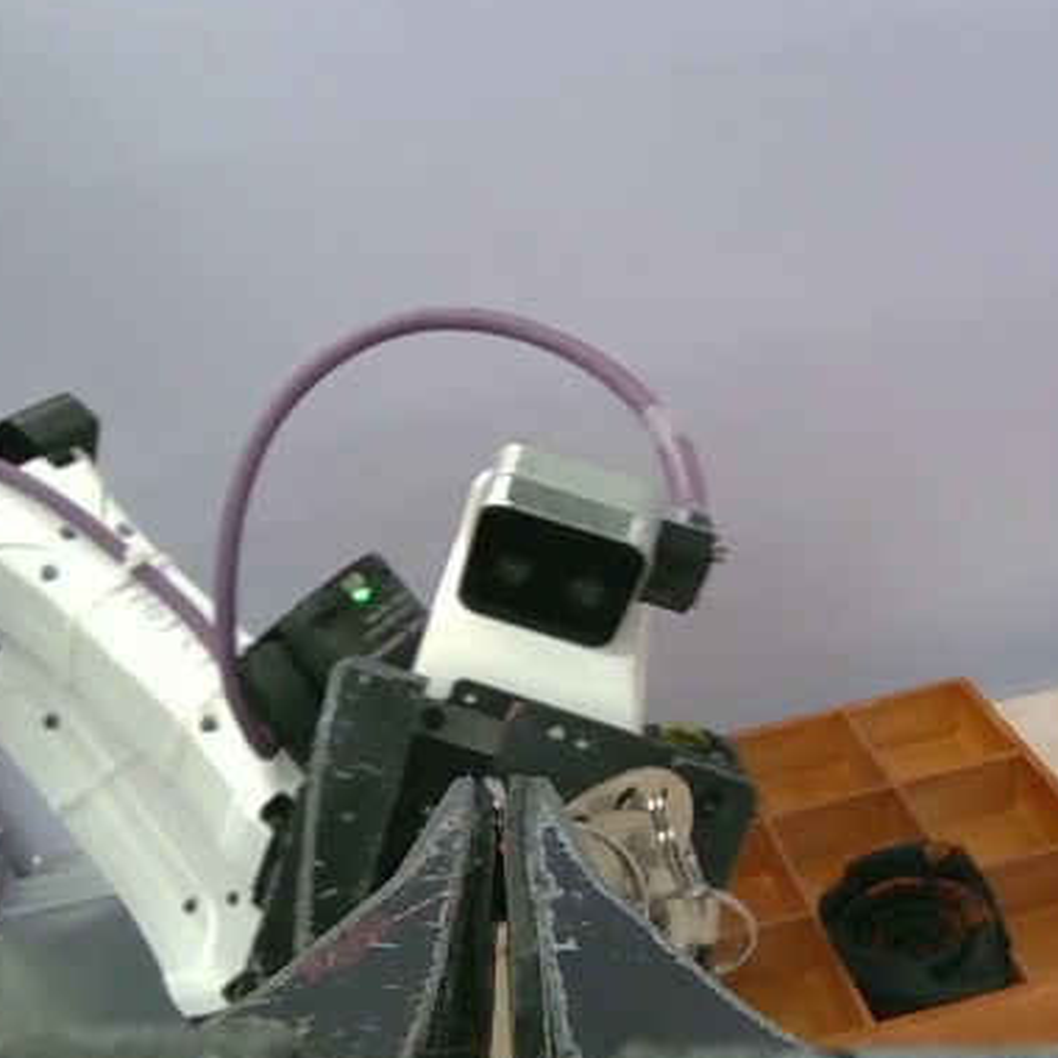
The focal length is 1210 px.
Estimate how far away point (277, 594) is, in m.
0.814
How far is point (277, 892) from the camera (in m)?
0.285
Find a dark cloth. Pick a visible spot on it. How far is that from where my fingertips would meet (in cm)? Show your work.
Where the fingertips would meet: at (506, 807), depth ≈ 14.9 cm
Dark cloth: at (909, 911), depth ≈ 63.8 cm
Ahead = object depth − fingertip depth = 63.8 − 14.9 = 48.9 cm
Right of the fingertips ≈ 20.1 cm
Down from the fingertips ≈ 12.4 cm
Straight-line distance = √(ahead² + right² + down²) = √(48.9² + 20.1² + 12.4²) = 54.3 cm
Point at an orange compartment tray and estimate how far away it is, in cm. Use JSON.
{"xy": [895, 769], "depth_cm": 78.6}
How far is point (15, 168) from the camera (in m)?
0.660
